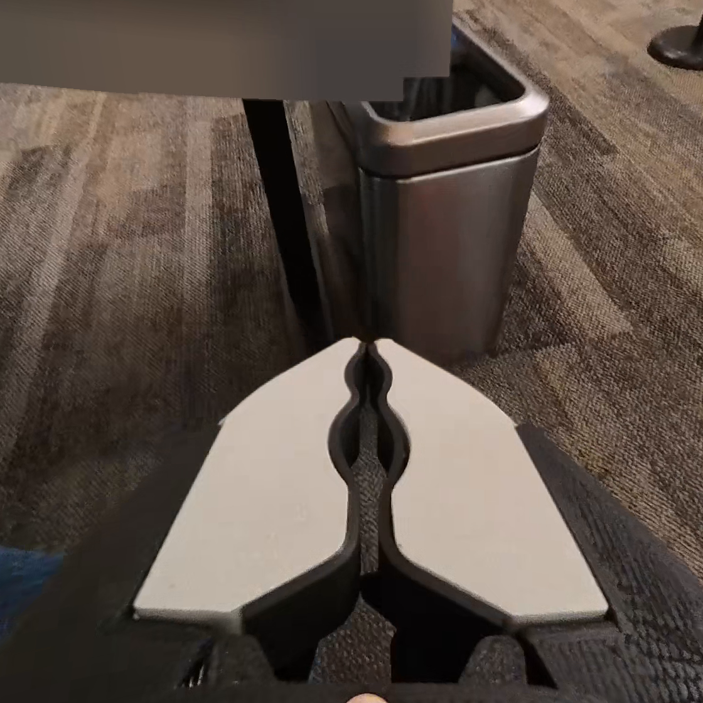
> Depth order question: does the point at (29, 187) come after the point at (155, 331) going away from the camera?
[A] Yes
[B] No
[A]
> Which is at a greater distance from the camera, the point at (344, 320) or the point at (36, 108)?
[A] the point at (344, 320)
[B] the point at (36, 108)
[B]
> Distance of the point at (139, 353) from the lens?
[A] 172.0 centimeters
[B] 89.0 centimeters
[B]
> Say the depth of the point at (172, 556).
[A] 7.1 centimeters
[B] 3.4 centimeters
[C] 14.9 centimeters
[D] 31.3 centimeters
[A]
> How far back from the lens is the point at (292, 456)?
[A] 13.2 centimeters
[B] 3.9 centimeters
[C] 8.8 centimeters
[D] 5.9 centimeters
[C]
